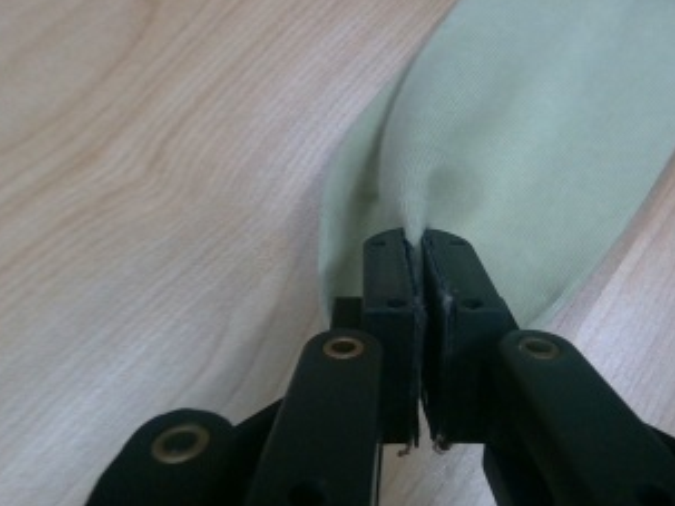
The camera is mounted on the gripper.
Less than 8 centimeters from the camera: is that where pixel 607,27 is? (Y/N)
N.

Less than 30 centimeters from the camera: is that where pixel 364,186 is? (Y/N)
Y.

Less than 20 centimeters from the camera: is that where pixel 480,224 is? (Y/N)
Y.

Less than 30 centimeters from the camera: is that where pixel 266,395 is? (Y/N)
Y.

Less than 9.9 centimeters from the camera: is that where pixel 152,197 is? (Y/N)
N.

